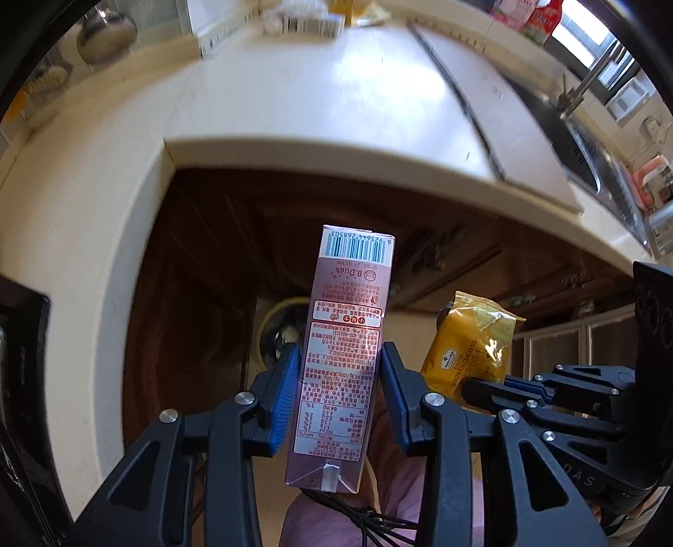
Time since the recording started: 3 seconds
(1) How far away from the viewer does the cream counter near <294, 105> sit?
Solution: ~19.2 cm
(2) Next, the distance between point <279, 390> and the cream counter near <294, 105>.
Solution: ~22.8 cm
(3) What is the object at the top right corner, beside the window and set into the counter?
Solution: It is a kitchen sink with a metal faucet.
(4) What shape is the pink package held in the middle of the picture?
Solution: A long rectangular box
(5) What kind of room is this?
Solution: A kitchen
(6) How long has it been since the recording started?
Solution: 3 seconds
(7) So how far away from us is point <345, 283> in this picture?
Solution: ~12.5 cm
